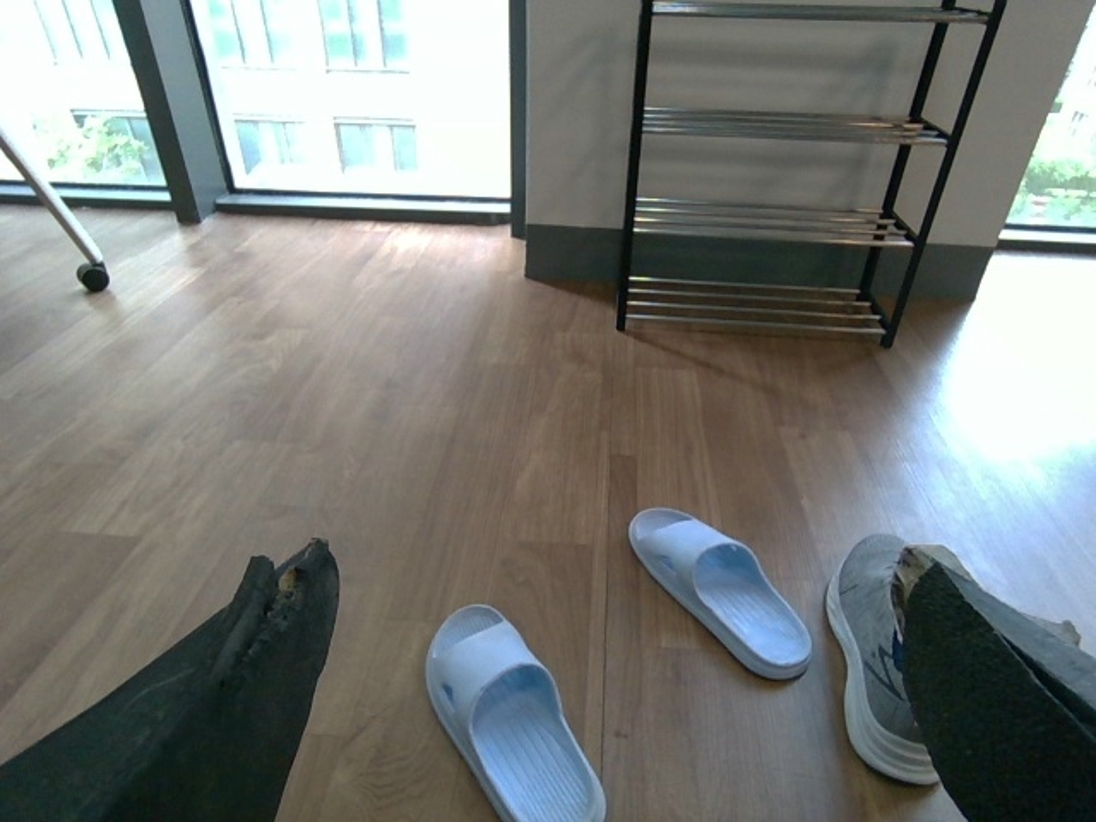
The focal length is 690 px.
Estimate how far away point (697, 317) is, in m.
1.31
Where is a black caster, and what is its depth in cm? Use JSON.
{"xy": [91, 273], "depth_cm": 144.3}
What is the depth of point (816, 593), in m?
0.74
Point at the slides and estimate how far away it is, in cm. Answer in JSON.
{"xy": [512, 721], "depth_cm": 58.1}
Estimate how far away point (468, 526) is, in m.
0.82
